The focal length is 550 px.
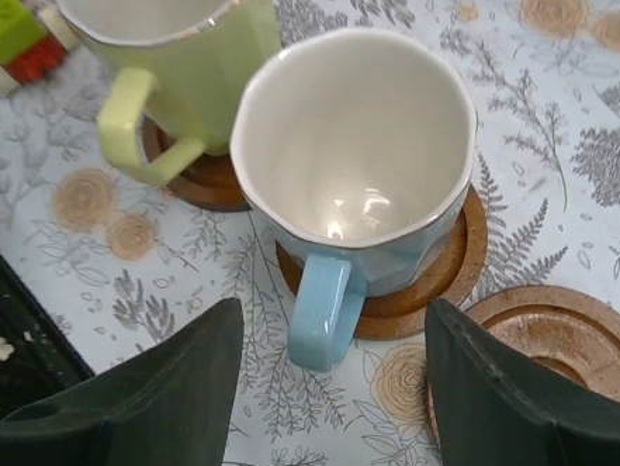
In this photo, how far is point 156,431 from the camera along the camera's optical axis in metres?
0.082

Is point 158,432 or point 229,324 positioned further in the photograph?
point 229,324

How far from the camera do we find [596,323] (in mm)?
256

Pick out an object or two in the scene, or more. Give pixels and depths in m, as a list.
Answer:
- light blue cup (359, 152): 0.251 m
- empty coaster (577, 339): 0.256 m
- pale yellow-green cup (169, 10): 0.265 m

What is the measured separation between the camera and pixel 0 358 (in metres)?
0.297

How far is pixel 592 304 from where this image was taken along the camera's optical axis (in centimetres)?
25.8

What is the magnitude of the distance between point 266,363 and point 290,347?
109 mm

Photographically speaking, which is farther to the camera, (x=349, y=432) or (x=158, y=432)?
(x=349, y=432)

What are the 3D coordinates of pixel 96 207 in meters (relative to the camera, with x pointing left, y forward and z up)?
(0.124, 0.327, 0.015)

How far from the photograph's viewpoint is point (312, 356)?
0.177m

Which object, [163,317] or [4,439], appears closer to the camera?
[4,439]

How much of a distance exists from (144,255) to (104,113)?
0.383ft

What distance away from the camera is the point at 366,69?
0.205 m

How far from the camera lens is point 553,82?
312 mm

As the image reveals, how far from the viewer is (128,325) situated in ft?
0.983

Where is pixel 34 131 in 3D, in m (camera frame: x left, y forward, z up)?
(0.171, 0.352, 0.063)

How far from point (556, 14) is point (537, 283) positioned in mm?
170

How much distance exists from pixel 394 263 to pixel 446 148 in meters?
0.046
